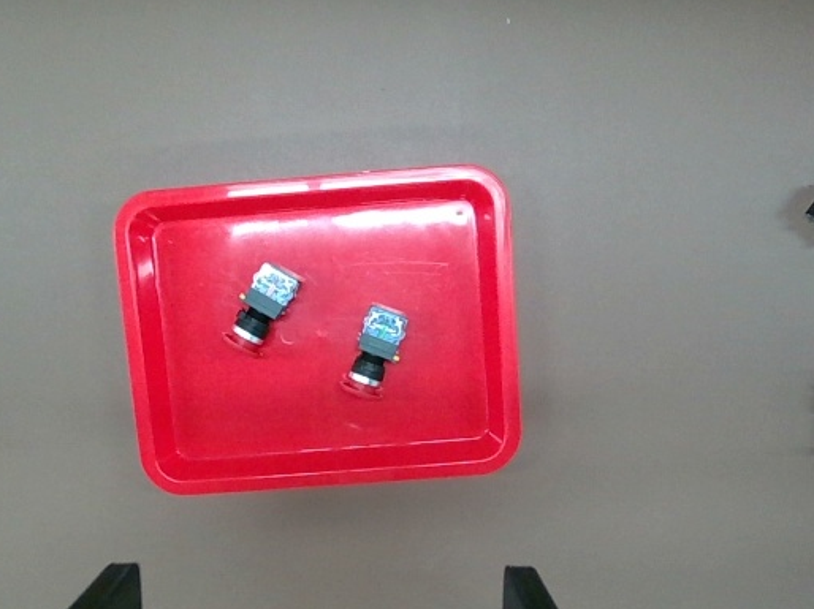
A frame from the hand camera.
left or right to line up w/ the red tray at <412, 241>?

Right.

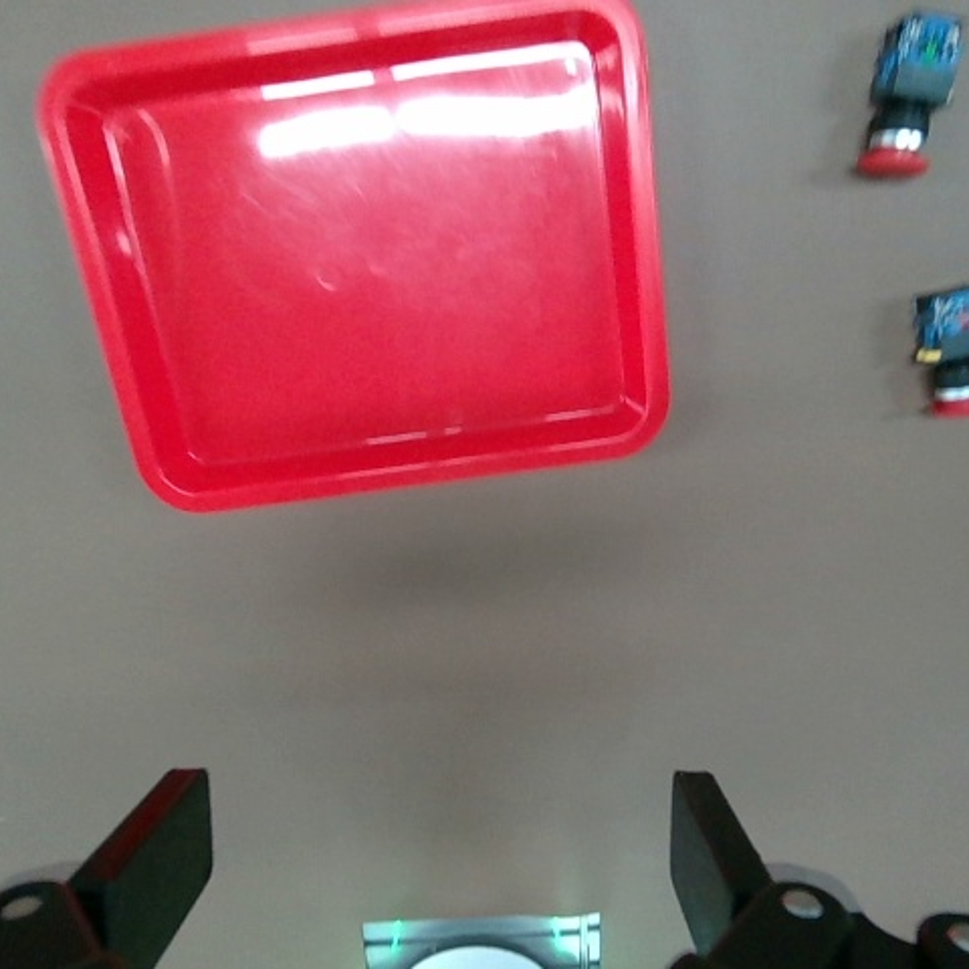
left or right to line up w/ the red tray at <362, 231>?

Left.

